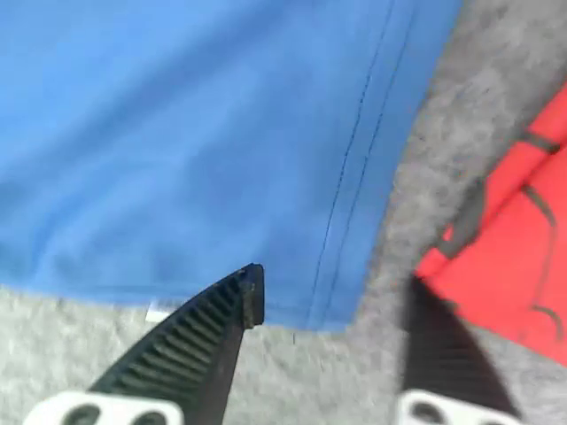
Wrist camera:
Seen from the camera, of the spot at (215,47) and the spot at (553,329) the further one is the spot at (553,329).
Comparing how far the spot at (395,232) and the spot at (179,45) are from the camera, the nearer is the spot at (179,45).
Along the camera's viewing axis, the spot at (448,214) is 0.158 metres out.
